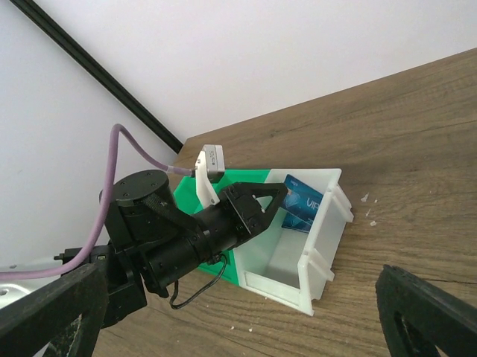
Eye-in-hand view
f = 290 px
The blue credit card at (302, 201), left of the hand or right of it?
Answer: right
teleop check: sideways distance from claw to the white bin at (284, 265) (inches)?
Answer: 2.6 in to the right
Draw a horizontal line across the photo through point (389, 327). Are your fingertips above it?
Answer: yes
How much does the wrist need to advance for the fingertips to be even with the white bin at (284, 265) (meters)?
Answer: about 0.269 m
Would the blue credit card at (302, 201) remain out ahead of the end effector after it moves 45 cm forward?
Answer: no
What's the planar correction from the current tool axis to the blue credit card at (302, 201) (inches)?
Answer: 3.4 in to the right, 5.2 in down
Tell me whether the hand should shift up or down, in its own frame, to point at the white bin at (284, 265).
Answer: down
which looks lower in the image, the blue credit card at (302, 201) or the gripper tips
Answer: the gripper tips
